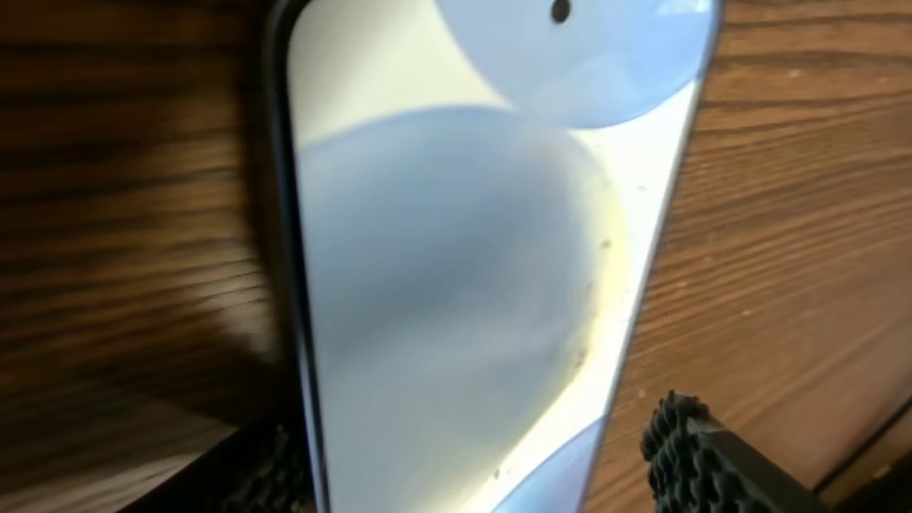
From the viewpoint of this photo, the phone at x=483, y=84 is seven centimetres away.
In this camera frame, the fingers aim at the phone once they move up.
